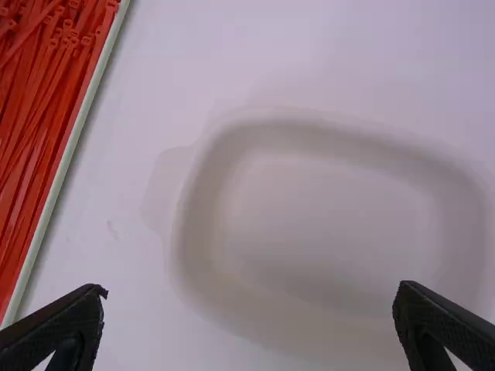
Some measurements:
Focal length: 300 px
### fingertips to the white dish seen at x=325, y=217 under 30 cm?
Yes.

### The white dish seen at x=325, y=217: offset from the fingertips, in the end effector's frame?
Right by 5.5 cm, then down by 4.2 cm, then forward by 12.0 cm.

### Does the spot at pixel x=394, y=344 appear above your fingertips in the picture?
No.

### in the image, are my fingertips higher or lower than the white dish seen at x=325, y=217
Lower.

